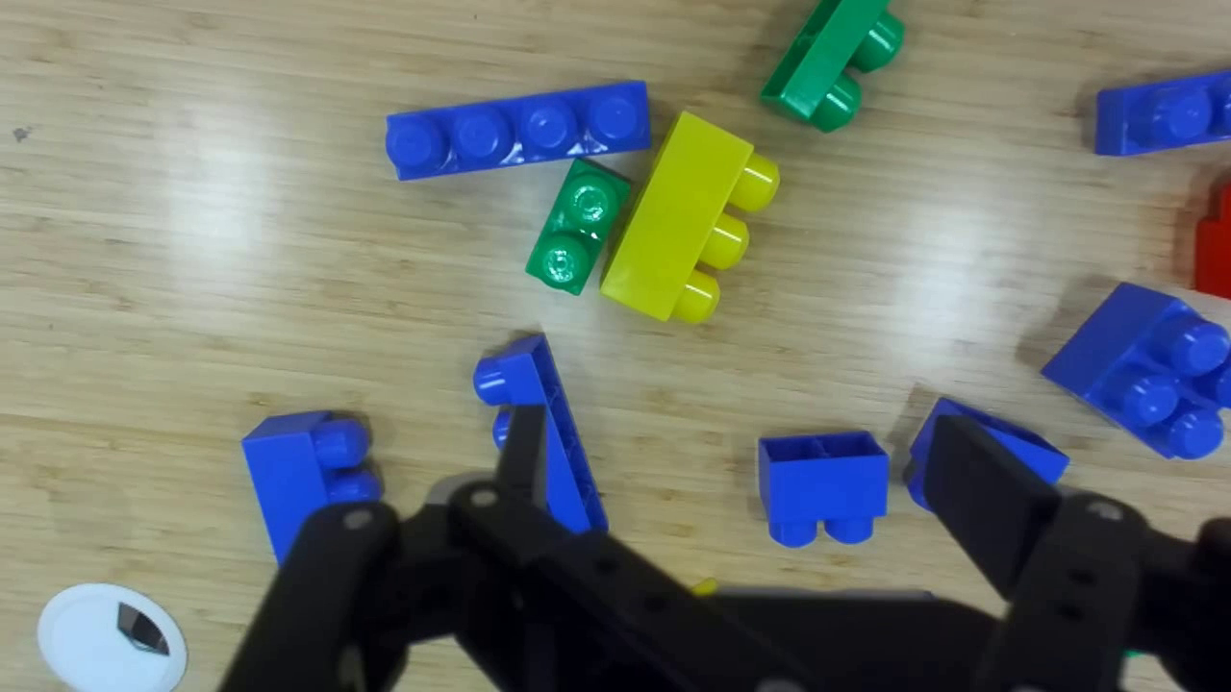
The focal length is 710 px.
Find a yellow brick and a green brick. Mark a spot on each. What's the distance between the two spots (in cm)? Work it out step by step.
Yellow brick: at (707, 176), depth ≈ 33.5 cm
Green brick: at (591, 195), depth ≈ 33.7 cm
Difference across the image ≈ 5.6 cm
Depth difference = 33.7 − 33.5 = 0.2 cm
Straight-line distance = √(difference across the image² + depth difference²) = √(5.6² + 0.2²) = 5.6 cm
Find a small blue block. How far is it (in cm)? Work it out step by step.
Pixel: (588, 121)
Opposite edges: (387, 149), (648, 113)
Size in pixels = √((648 − 387)² + (149 − 113)²) = 263 px
Real size ≈ 12.2 cm
Depth = focal length × real size ÷ size in pixels = 710 × 12.2 ÷ 263 = 32.9 cm
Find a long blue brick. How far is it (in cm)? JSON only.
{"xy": [515, 376], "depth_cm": 37.0}
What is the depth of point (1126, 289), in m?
0.374
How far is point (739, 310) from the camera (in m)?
0.388
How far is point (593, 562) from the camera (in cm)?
9.1
